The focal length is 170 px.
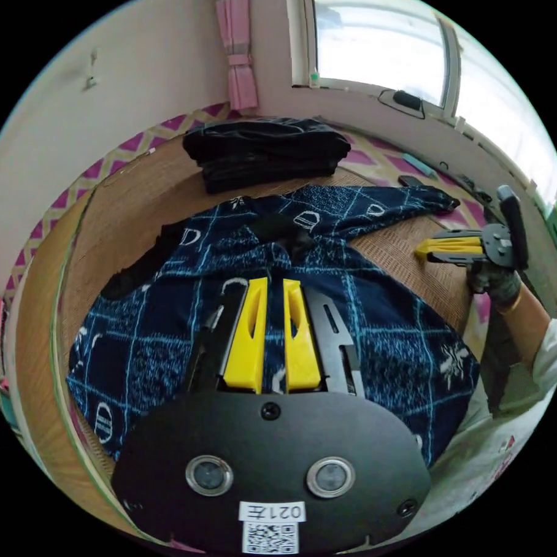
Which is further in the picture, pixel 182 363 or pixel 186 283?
pixel 186 283

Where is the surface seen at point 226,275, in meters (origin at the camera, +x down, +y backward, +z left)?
(-0.005, -0.307, 0.096)

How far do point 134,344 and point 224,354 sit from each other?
311 mm

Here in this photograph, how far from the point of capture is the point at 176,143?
3.760 feet

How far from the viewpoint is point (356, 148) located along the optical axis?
0.767m

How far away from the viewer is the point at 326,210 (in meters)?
0.393

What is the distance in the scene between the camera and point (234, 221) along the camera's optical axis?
1.253 feet

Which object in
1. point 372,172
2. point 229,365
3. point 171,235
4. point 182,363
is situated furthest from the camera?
point 372,172

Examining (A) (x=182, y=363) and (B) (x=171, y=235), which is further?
(B) (x=171, y=235)

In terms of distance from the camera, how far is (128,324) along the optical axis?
25.8cm

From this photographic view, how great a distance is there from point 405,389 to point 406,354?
2.22 inches

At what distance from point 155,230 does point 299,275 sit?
1.581 feet

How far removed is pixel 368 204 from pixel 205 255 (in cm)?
41.4

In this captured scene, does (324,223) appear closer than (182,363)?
No

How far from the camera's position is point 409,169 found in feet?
2.163

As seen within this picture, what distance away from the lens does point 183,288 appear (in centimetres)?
29.6

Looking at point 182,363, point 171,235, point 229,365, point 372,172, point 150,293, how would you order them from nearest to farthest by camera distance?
1. point 229,365
2. point 182,363
3. point 150,293
4. point 171,235
5. point 372,172

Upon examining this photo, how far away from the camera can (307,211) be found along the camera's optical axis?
1.285 ft

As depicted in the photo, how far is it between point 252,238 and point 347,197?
28.9 cm

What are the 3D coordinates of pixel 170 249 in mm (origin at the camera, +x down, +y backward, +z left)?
(-68, -351, 251)

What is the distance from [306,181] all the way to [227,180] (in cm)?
25.5

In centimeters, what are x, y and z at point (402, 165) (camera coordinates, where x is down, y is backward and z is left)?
(-61.6, -67.9, -67.7)

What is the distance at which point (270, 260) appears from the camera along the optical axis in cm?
30.8
